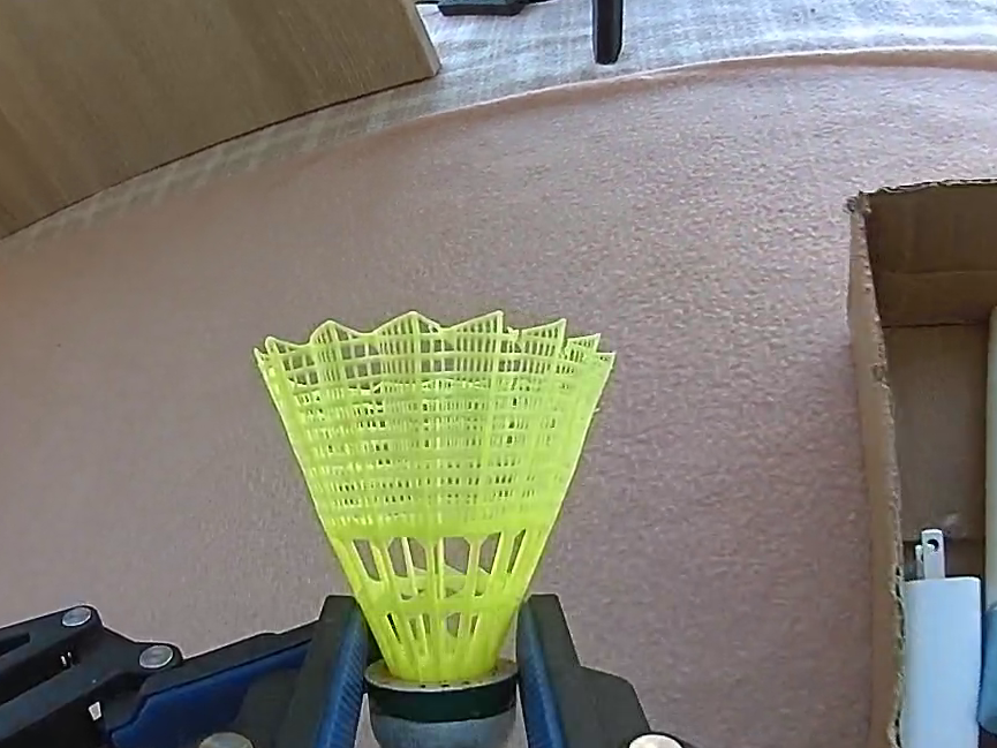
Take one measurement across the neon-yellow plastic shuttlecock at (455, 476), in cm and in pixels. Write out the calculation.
Actual size ≈ 4.5 cm
Endpoints: (325, 529), (589, 423)
Size in the image = √((589 - 325)² + (529 - 423)²) = 284 px
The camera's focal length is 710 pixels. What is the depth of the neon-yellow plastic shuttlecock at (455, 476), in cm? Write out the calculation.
Depth = focal length × actual size / size in the image = 710 × 4.5 / 284 = 11.2 cm
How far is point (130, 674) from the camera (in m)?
0.118
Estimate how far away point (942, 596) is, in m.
0.139
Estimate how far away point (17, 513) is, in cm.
38.2
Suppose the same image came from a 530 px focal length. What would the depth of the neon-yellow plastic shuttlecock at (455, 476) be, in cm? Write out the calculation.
Depth = focal length × actual size / size in the image = 530 × 4.5 / 284 = 8.4 cm
